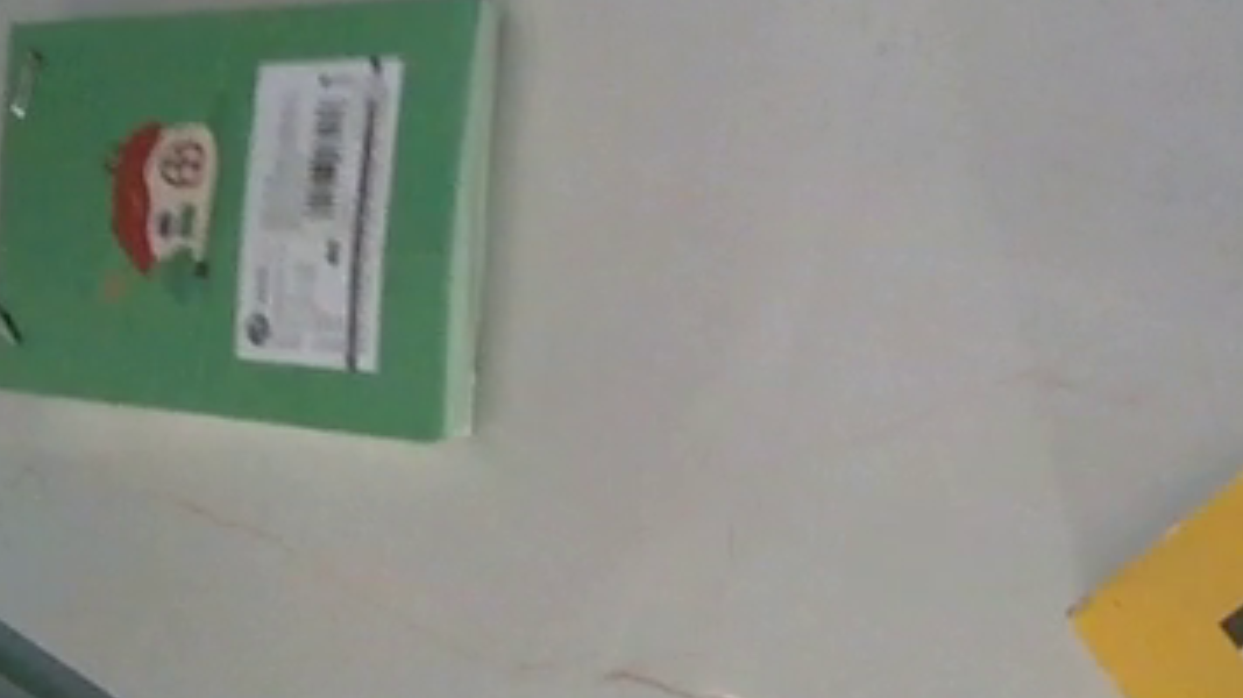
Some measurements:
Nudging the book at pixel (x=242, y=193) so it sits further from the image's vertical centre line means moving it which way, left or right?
left
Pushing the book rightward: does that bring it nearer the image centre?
yes
